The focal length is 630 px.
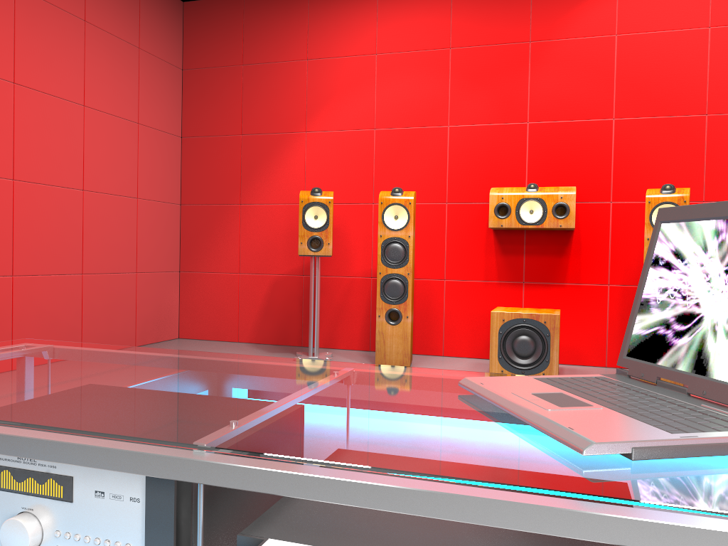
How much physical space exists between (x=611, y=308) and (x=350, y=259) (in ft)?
5.55

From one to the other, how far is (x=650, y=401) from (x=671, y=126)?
3372 millimetres

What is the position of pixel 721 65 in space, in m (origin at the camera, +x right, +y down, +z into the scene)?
(2.05, -1.19, 3.61)

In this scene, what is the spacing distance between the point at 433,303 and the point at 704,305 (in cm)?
328

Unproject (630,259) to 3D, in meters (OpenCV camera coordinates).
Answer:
(1.60, -0.08, 3.77)

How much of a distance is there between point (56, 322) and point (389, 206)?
2006 mm

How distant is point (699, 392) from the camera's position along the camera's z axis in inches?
32.5

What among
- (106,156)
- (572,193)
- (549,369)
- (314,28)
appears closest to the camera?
(549,369)

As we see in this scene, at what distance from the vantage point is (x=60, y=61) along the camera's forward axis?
3.56 m

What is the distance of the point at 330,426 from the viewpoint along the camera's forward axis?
73 cm

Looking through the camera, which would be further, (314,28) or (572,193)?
(314,28)

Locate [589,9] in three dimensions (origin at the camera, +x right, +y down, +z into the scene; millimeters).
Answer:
(1362, -1595, 3817)

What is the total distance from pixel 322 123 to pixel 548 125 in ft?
4.93

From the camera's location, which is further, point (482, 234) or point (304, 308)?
point (304, 308)

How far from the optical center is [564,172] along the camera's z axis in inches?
153

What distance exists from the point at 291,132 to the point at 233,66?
0.67 metres

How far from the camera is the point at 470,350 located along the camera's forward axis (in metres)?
4.07

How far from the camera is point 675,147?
3.69 m

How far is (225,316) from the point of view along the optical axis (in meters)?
4.60

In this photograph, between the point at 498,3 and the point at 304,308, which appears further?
the point at 304,308

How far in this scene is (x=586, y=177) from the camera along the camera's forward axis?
3.84m

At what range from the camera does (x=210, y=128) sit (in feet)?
15.1

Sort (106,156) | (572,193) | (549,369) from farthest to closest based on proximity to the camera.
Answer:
(106,156) > (572,193) > (549,369)
